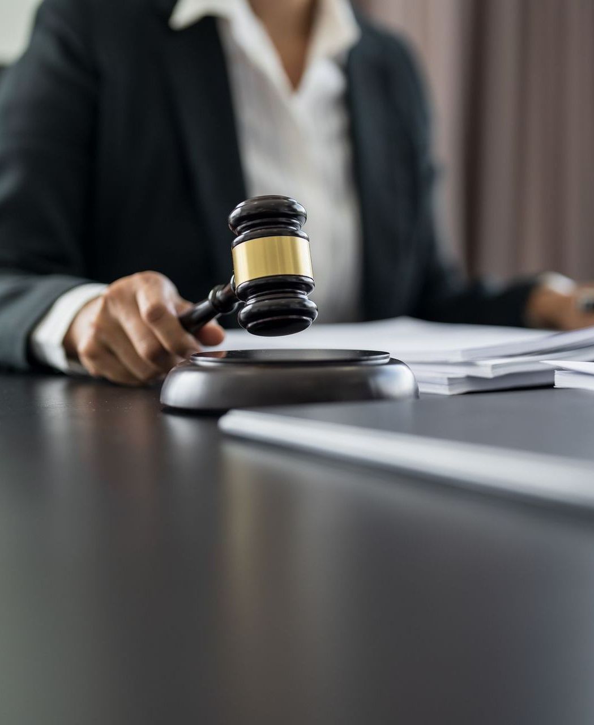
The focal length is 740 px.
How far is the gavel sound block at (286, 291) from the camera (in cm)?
40.3
